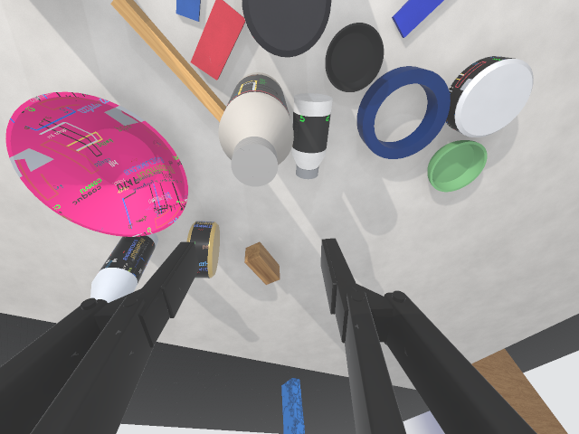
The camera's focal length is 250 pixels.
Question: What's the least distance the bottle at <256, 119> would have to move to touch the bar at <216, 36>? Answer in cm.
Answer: 2

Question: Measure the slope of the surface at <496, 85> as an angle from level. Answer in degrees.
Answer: 0

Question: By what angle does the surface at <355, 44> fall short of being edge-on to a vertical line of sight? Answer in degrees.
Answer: 90

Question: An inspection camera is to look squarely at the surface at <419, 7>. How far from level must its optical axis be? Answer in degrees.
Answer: 90

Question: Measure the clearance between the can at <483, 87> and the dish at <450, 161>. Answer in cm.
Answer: 1

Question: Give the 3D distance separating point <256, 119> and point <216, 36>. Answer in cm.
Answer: 14

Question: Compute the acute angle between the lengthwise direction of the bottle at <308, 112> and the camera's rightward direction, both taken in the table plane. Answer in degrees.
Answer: 88

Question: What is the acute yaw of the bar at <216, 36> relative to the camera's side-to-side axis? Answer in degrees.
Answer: 55

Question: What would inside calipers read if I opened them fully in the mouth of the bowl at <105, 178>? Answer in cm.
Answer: 18

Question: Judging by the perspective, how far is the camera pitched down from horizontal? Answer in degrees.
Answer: 52

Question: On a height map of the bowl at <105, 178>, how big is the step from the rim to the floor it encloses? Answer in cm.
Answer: 5

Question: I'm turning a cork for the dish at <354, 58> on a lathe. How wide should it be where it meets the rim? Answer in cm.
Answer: 6

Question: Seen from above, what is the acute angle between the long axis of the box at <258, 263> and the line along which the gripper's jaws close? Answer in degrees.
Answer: 64

